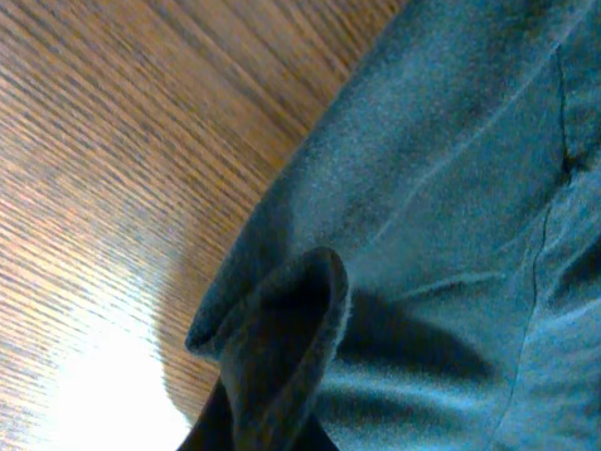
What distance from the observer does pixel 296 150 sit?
10.9 cm

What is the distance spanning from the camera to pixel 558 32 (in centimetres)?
12.6

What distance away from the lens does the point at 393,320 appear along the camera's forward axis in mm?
152

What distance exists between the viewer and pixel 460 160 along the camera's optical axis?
13.4cm

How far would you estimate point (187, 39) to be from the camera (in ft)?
0.290

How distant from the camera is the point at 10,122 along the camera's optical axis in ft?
0.267

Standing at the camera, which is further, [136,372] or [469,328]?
[469,328]

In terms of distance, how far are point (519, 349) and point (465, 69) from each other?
0.133 meters

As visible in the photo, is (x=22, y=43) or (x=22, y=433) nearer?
(x=22, y=43)

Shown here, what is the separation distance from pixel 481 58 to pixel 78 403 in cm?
15.5

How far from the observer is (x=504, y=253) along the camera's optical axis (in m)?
0.161

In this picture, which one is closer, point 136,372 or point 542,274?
point 136,372

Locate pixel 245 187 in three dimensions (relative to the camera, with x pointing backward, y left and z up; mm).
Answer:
(-108, 15, 10)

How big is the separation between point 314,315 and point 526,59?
9.7 centimetres

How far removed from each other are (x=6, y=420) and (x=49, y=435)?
1.4cm

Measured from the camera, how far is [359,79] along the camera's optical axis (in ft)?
0.355

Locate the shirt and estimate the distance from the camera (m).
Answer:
(280, 339), 0.095 m

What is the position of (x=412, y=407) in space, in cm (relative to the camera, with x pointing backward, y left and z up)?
(-17.4, -4.6, -7.6)
